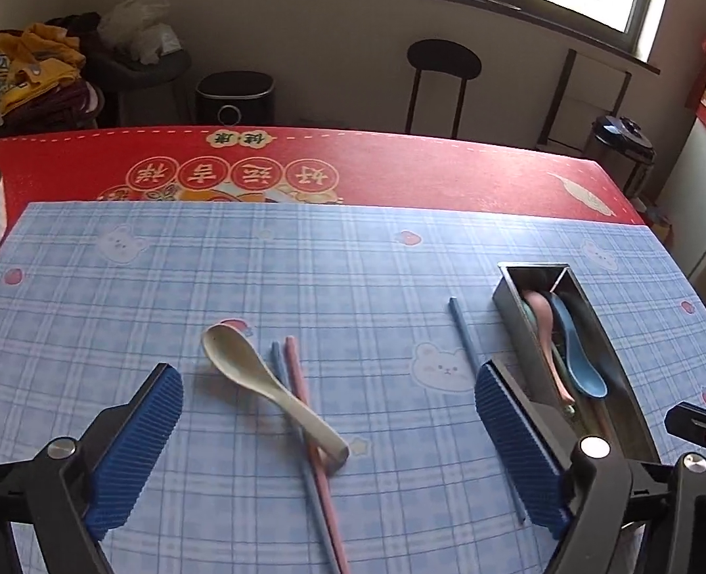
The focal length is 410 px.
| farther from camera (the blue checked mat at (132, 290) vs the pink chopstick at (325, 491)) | blue checked mat |
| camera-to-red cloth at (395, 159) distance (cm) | 57.8 |
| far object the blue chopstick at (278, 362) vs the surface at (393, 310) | surface at (393, 310) |
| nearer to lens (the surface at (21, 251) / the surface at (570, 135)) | surface at (21, 251) |
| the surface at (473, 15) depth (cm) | 106.8 |
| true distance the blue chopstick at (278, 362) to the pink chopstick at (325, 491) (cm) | 11.2 |
